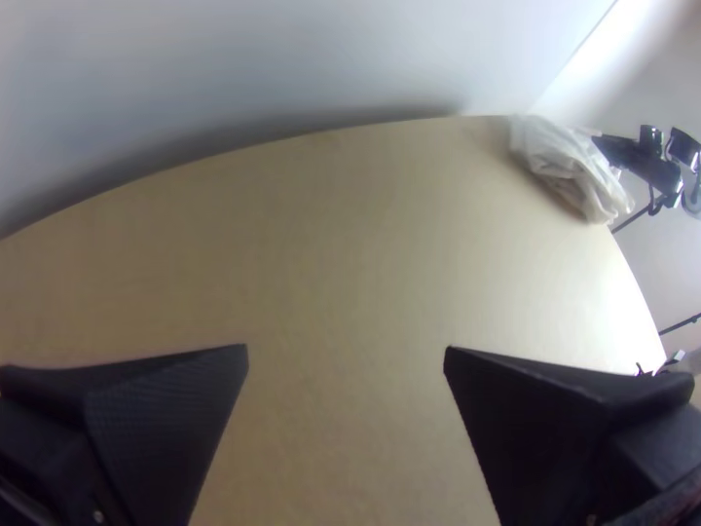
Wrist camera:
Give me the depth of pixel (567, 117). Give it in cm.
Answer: 116.2cm
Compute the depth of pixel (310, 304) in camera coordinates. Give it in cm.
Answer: 36.3cm
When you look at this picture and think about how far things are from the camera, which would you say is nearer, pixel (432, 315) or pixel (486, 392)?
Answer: Pixel (486, 392)
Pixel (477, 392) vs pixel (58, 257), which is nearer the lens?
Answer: Pixel (477, 392)
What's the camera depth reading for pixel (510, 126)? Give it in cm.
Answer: 66.3cm
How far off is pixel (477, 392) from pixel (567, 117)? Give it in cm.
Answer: 157.8cm
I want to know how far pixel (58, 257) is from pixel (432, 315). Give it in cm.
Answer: 47.0cm
